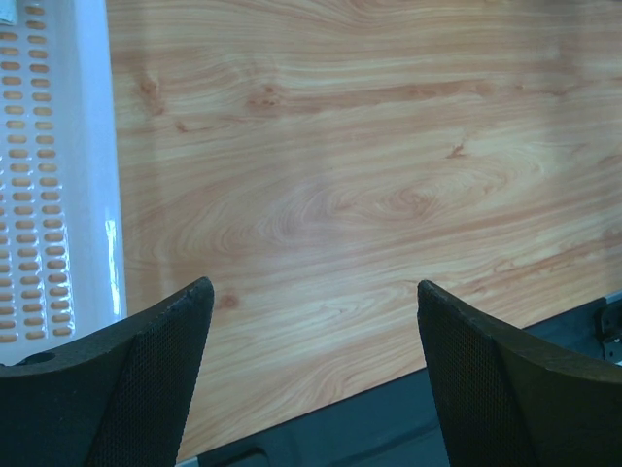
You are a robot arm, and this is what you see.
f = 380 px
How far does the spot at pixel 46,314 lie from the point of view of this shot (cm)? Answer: 25.9 centimeters
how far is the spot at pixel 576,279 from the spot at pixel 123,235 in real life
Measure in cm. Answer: 48.4 centimeters
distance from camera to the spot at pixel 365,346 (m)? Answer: 0.353 meters
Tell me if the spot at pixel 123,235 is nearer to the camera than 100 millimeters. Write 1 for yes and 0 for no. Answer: 0
